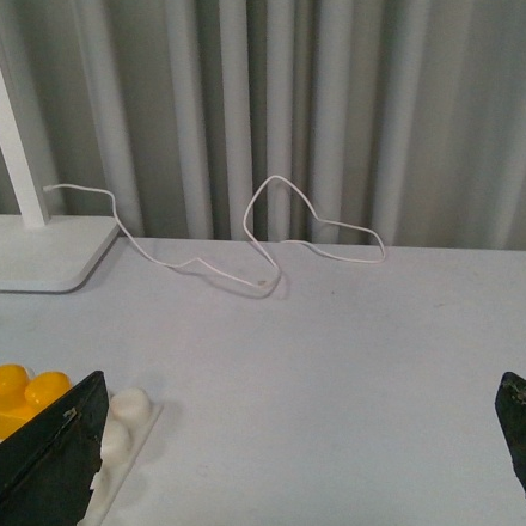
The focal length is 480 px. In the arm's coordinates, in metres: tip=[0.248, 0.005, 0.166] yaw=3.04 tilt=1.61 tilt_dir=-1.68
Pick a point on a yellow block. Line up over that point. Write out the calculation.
Yellow block: pixel (18, 397)
Spot straight below the gripper: below the picture
Gap right in the picture ≈ -0.160 m
Gap up in the picture ≈ 0.150 m
Picture right, in the arm's axes = (cos(yaw), sin(yaw)) = (cos(3.04), sin(3.04)) = (-0.995, 0.101)
Picture up, in the arm's axes = (-sin(yaw), cos(yaw)) = (-0.101, -0.995)
Move = gap right × picture right + gap up × picture up = -0.160 × (-0.995, 0.101) + 0.150 × (-0.101, -0.995) = (0.144, -0.165) m
Goal = tip + move = (0.248, 0.005) + (0.144, -0.165) = (0.392, -0.160) m
Distance to move = √(0.144² + (-0.165)²) = 0.219 m
Lined up already (within 0.02 m)? 0.219 ≥ 0.02, so no
